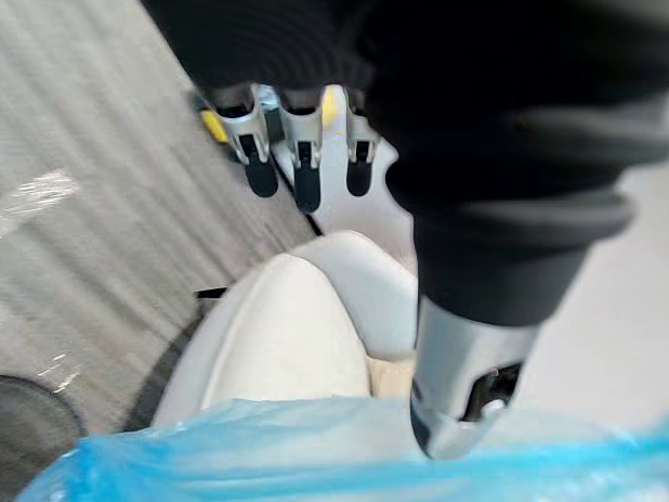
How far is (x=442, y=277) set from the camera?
0.200ft

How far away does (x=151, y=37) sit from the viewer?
117.1cm

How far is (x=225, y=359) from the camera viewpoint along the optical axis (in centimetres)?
53.2

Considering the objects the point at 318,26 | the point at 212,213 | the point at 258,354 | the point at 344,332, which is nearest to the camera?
the point at 318,26

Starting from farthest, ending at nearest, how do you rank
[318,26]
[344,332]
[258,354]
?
[344,332], [258,354], [318,26]

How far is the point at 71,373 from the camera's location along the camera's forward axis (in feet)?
2.002

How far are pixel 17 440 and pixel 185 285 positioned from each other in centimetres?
51.1

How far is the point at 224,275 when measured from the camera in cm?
110.0

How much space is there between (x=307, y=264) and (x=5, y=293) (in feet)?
1.862

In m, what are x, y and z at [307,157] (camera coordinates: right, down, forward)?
(-0.014, -0.048, 0.170)

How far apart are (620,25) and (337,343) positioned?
2.591 ft

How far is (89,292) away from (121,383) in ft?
0.665

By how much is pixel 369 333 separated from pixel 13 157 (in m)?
0.868

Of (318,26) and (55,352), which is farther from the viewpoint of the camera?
(55,352)

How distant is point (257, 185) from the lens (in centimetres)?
18.3

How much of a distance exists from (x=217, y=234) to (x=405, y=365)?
29.54 inches

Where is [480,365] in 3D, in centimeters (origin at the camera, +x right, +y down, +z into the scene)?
(3.2, 2.5, 7.0)

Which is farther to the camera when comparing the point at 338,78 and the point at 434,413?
the point at 434,413

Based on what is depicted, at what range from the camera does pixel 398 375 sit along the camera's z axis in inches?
33.57

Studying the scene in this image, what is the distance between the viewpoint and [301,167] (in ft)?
0.571

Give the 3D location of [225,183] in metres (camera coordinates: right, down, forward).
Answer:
(-0.425, -0.261, 1.293)

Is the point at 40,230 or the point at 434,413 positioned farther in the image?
the point at 40,230

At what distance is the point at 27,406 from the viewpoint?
0.495 metres
